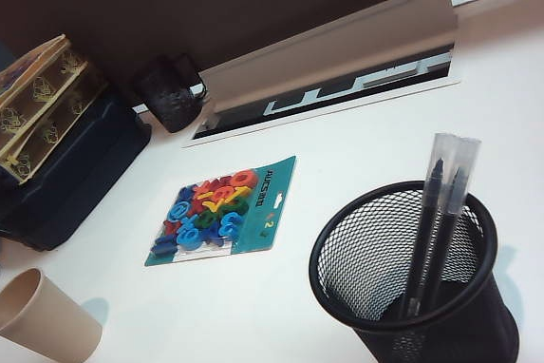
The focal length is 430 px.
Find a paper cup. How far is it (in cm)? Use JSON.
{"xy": [32, 314], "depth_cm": 39.7}
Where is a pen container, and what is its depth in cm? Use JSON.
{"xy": [447, 355], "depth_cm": 21.9}
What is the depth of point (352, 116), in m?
0.481
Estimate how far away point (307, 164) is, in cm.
47.0
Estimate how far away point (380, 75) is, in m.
0.508
